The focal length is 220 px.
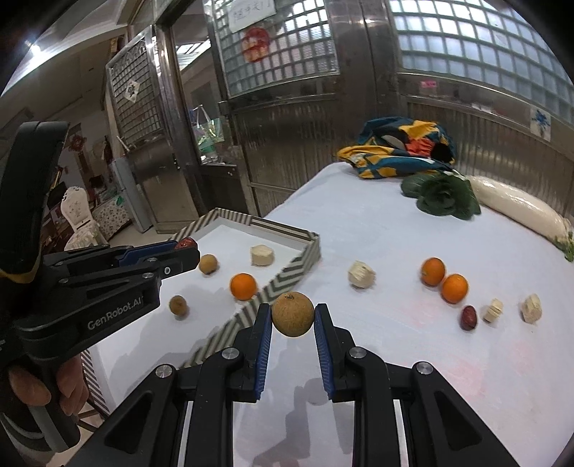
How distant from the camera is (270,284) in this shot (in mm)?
223

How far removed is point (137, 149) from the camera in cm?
160.2

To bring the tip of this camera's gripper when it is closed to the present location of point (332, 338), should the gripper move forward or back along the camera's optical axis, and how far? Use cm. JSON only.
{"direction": "back", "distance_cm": 4.1}

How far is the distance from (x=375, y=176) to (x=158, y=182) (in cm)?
207.4

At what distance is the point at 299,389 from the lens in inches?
6.55

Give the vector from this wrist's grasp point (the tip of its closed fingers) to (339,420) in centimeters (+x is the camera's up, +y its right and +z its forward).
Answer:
(-9.6, 4.0, 0.9)

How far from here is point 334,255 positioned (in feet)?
0.97

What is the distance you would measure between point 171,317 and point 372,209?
1.199 feet

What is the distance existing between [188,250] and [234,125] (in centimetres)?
110.9

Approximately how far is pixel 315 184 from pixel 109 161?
4.93 m

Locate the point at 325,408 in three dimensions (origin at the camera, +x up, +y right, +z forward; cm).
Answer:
(-12.5, 3.0, 14.9)

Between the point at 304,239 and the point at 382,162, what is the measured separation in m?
0.31

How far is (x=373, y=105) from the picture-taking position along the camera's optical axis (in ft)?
1.77

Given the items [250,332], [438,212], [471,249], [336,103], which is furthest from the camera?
[336,103]

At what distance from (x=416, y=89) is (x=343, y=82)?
24.4cm

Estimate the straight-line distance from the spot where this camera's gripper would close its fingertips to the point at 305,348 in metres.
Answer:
0.09

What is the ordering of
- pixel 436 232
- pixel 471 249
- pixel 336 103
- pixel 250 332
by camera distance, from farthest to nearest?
pixel 336 103
pixel 436 232
pixel 471 249
pixel 250 332

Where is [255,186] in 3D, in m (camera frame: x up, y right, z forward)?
(0.389, -0.188, 1.197)

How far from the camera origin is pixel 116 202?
2.40m

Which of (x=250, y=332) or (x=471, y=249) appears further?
(x=471, y=249)

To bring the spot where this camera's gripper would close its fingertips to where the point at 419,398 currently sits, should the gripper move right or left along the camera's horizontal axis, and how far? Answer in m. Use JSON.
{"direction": "right", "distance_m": 0.041}

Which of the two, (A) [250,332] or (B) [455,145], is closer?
(A) [250,332]

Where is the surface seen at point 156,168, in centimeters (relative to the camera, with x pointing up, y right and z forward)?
(82.2, -125.1, 171.1)

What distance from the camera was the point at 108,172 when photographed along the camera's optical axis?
10.906 feet

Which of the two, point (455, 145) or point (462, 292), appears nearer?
point (462, 292)

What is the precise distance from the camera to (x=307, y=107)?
0.70 metres

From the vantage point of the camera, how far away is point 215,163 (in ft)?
5.19
